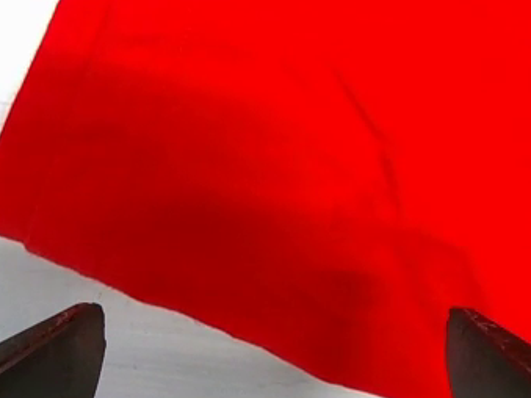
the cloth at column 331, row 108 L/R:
right
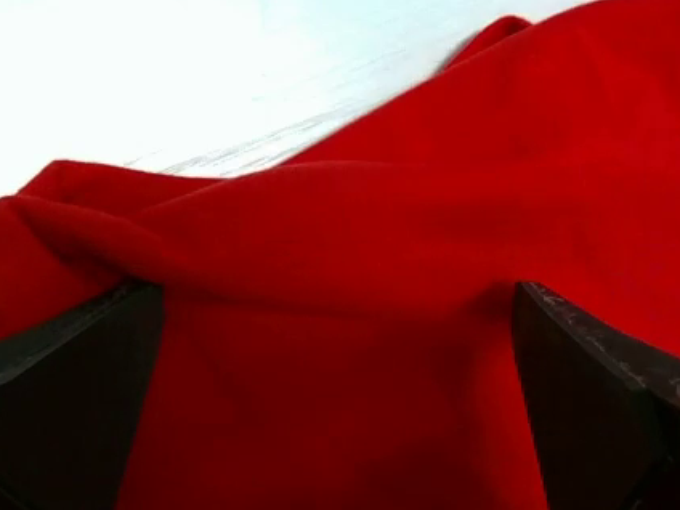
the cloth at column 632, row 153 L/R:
right
